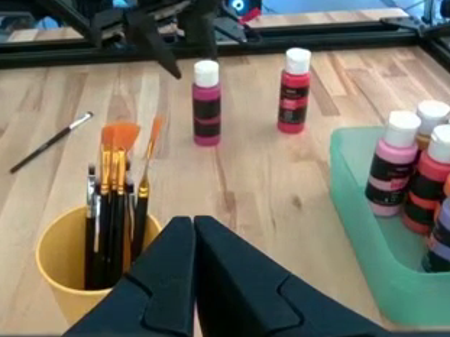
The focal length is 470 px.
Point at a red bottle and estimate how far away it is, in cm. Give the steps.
Position in the image: (295, 75)
Endpoints: (290, 132), (298, 47)
Apparent size = sqrt((298 - 290)^2 + (132 - 47)^2) = 85 px
Real size ≈ 10.2 cm
Distance = focal length * real size / apparent size = 470 * 10.2 / 85 = 56.4 cm
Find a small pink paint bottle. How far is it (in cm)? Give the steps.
Position in the image: (206, 90)
Endpoints: (206, 61), (206, 145)
Apparent size = 145 - 61 = 84 px
Real size ≈ 9.9 cm
Distance = focal length * real size / apparent size = 470 * 9.9 / 84 = 55.4 cm
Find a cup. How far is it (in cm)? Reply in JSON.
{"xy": [61, 245], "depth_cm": 32.2}
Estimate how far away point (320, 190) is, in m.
0.482
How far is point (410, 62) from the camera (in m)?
0.703
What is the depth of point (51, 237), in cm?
31.3
